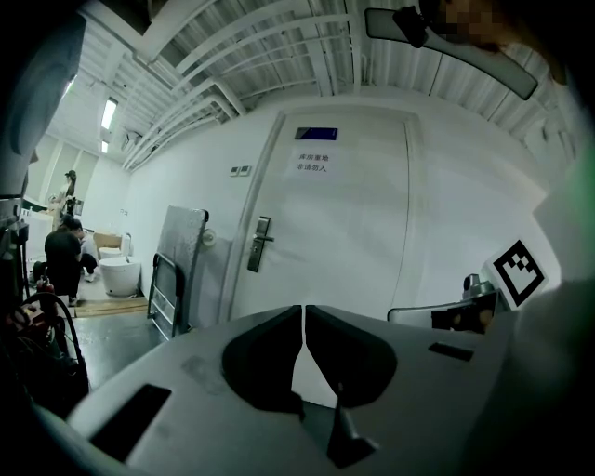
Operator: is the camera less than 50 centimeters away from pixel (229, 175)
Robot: Nope.
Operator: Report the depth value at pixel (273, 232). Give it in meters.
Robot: Roughly 0.79 meters.
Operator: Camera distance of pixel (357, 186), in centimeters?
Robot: Roughly 69 centimeters.
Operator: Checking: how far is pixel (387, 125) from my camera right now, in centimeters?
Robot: Roughly 68 centimeters.
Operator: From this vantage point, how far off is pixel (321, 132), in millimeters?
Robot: Roughly 795 millimeters.
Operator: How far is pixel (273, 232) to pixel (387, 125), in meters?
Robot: Roughly 1.01 meters.
